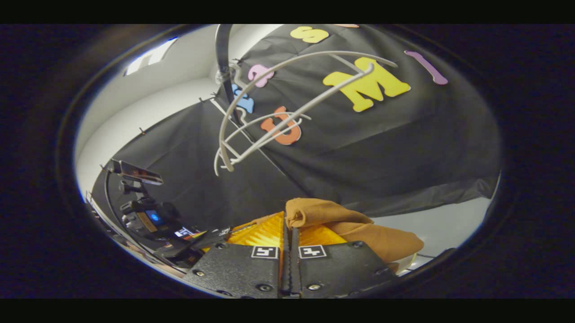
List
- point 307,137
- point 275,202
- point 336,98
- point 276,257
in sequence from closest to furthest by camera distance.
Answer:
1. point 276,257
2. point 336,98
3. point 307,137
4. point 275,202

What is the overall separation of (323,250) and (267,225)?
6.1 cm

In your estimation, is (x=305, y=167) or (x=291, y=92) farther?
(x=305, y=167)

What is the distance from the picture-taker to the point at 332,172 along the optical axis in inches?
36.03

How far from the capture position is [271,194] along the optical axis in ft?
3.704

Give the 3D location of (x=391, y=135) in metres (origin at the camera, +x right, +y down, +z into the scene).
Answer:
(0.578, -0.231, 0.547)

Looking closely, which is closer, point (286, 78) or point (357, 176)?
point (286, 78)

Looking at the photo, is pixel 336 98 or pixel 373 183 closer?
pixel 336 98

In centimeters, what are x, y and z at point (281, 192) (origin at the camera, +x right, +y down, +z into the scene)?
(-5.3, 19.2, 112.4)

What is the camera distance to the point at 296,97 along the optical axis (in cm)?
66.4

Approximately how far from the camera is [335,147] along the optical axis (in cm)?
79.9

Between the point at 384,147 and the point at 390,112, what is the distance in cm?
25.7

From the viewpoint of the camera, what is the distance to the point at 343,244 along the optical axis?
7.0 centimetres

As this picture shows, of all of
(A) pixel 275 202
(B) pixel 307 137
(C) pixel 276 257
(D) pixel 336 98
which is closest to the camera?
(C) pixel 276 257

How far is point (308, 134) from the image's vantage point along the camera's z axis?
81.7 cm

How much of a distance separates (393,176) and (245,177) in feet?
3.629

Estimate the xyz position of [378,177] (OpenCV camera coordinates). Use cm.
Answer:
(63.5, 4.4, 79.7)

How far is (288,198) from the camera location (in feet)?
3.750

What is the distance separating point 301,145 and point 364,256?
878mm

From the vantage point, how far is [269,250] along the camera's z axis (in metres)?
0.068

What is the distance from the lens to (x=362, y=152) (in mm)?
738

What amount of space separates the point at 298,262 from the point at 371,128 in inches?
31.18

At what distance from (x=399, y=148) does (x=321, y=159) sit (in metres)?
0.541
